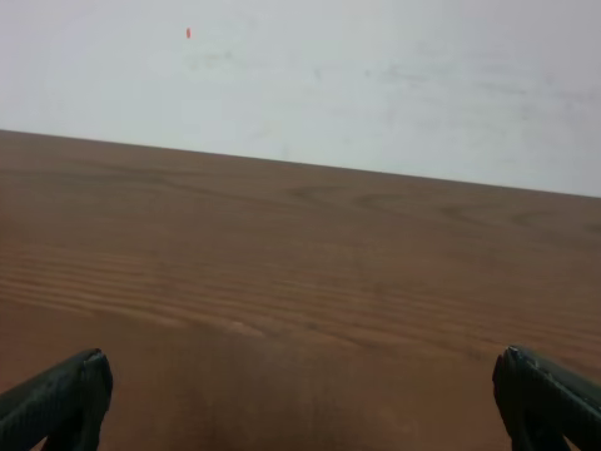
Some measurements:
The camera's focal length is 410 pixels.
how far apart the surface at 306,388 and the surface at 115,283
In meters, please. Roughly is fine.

Around 0.19 meters.

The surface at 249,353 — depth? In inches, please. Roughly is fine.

Looks like 12 inches.

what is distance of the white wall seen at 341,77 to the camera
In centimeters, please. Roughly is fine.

It's roughly 54 centimeters from the lens.

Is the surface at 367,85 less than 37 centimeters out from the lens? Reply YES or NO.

NO

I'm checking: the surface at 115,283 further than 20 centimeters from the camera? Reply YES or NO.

YES

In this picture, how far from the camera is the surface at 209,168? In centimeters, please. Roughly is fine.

Looks like 57 centimeters.

